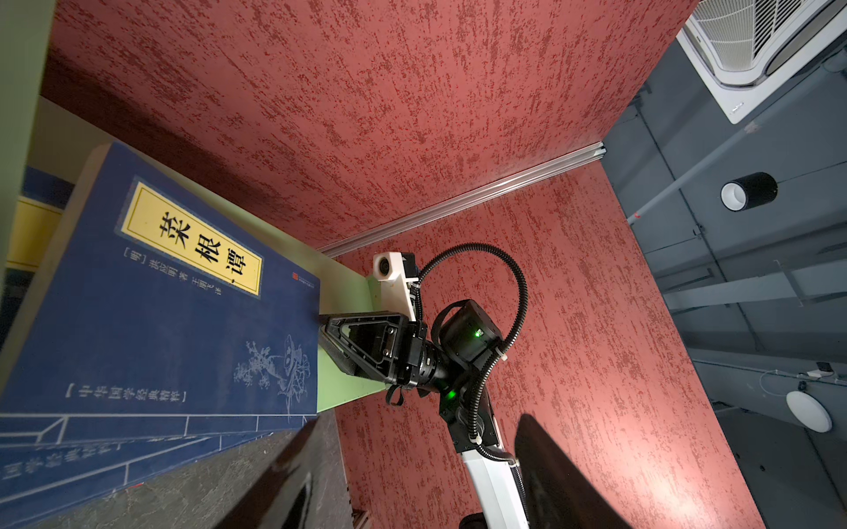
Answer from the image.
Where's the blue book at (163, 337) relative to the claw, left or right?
left
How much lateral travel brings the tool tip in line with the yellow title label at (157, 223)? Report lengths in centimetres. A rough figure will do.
14 left
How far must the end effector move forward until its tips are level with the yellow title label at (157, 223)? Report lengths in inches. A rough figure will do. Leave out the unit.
4
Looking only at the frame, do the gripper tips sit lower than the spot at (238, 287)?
yes
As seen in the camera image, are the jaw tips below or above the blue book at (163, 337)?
below
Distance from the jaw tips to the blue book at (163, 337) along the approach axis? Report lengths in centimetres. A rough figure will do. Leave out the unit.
6
